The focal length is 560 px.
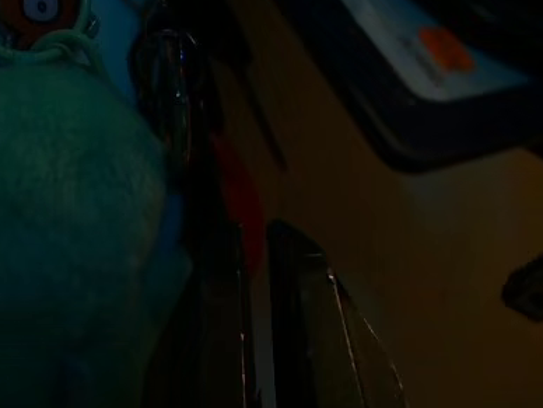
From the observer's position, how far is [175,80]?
0.146m

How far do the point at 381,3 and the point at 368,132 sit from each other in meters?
0.040

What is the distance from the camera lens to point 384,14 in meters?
0.137

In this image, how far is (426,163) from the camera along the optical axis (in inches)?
4.58

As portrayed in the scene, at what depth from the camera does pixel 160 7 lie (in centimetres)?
15.4

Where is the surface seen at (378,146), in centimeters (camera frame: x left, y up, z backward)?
(-2.2, 1.2, -11.9)

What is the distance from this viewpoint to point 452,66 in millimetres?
131

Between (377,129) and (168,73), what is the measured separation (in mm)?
60

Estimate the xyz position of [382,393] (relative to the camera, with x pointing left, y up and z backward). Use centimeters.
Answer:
(-1.4, -2.3, -7.2)

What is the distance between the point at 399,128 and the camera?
11.9cm

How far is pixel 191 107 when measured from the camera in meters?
0.148

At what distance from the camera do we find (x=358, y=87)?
12.3cm

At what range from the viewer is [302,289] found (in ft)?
0.275

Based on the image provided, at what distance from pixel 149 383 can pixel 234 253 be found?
24mm

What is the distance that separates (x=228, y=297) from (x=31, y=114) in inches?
2.28

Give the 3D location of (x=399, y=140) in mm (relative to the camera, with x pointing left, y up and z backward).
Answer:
(-26, 13, -117)
